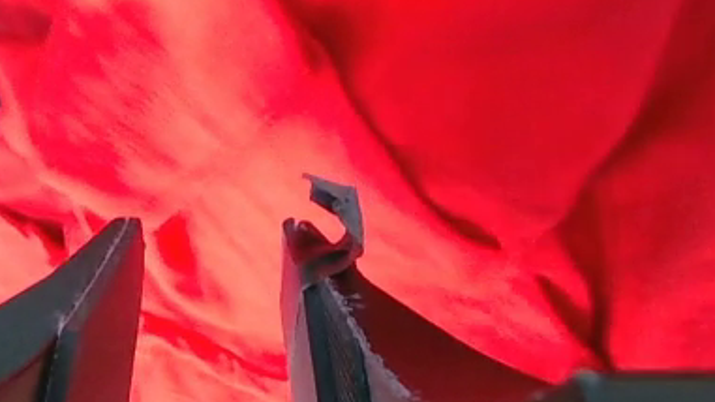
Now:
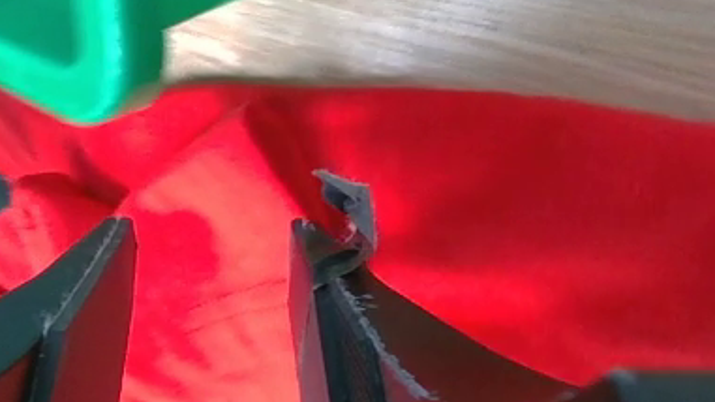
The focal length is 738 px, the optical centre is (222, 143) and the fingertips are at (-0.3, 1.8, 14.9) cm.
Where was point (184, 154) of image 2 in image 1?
out of view
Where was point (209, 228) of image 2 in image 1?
[154, 6]
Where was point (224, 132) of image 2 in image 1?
out of view
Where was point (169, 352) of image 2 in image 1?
[135, 157]
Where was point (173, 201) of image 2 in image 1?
out of view
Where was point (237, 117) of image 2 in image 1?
out of view
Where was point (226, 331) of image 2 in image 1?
[192, 119]
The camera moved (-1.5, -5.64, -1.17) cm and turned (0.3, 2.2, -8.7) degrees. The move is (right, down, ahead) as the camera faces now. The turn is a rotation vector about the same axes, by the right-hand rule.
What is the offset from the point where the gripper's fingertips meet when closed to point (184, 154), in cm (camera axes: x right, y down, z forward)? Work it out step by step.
Match in image 1: out of view, so can't triangulate
Estimated depth ≈ 18.7 cm
Right of the camera = (x - centre x) × depth / focal length = (184 - 222) × 18.7 / 738 = -1.0 cm
Down from the camera = (y - centre y) × depth / focal length = (154 - 143) × 18.7 / 738 = 0.3 cm
Offset = (right, down, depth) - fingertips = (-1.0, 0.3, 18.7) - (-0.3, 1.8, 14.9) = (-0.7, -1.5, 3.8) cm
Between the fingers? no
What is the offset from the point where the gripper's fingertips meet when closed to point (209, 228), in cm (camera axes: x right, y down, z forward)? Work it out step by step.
Match in image 1: (154, 6)
Lens distortion: small
Without the rotation = (154, 6) rotated by (-0.3, -2.2, 8.7) degrees = (147, -1)
Parallax in y = -1 - 228 = -229 px
Pixels from centre = -1 - 143 = -144 px
Depth = (focal length × move down - pixels from centre × move ahead) / parallax = (738 × (-5.64) - (-144) × (-1.17)) / (-229) = (-4162.32 - 168.48) / (-229) = -4330.8 / (-229) = 18.9 cm
Right of the camera = (x - centre x) × depth / focal length = (209 - 222) × 18.9 / 738 = -0.3 cm
Down from the camera = (y - centre y) × depth / focal length = (228 - 143) × 18.9 / 738 = 2.2 cm
Offset = (right, down, depth) - fingertips = (-0.3, 2.2, 18.9) - (-0.3, 1.8, 14.9) = (0.0, 0.4, 4.0) cm
Between the fingers? no
